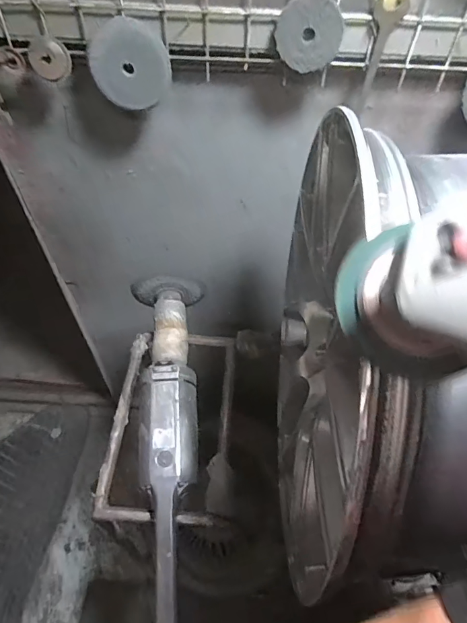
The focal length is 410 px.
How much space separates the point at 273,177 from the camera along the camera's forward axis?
0.722m

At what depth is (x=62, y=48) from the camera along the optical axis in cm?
53.1

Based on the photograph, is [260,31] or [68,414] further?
[68,414]

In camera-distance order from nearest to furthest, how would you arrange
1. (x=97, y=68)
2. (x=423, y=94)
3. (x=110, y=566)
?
(x=97, y=68)
(x=423, y=94)
(x=110, y=566)

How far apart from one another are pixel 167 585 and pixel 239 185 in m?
0.626

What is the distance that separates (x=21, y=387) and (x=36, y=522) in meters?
0.422

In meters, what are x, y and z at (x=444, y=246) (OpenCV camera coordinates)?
(0.091, -0.028, 0.176)

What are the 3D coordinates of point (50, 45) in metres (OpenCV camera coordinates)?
(-0.237, -0.345, 0.527)

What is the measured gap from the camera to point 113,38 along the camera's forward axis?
20.30 inches

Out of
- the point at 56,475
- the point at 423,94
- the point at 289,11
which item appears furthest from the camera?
the point at 56,475

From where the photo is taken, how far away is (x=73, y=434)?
130.2cm

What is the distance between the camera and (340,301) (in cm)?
24.8

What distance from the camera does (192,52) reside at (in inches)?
21.15

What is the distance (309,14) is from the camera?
0.487 metres

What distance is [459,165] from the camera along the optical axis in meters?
0.364

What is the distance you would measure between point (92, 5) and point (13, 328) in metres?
1.527

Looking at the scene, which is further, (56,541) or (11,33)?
(56,541)

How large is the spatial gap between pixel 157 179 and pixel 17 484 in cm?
102.8

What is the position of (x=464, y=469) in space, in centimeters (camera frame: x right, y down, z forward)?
(16.4, 11.2, 28.9)

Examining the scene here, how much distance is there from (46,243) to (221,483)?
581mm

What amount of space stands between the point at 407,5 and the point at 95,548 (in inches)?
52.87

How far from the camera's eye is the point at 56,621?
3.379ft

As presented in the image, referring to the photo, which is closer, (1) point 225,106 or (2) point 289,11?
(2) point 289,11
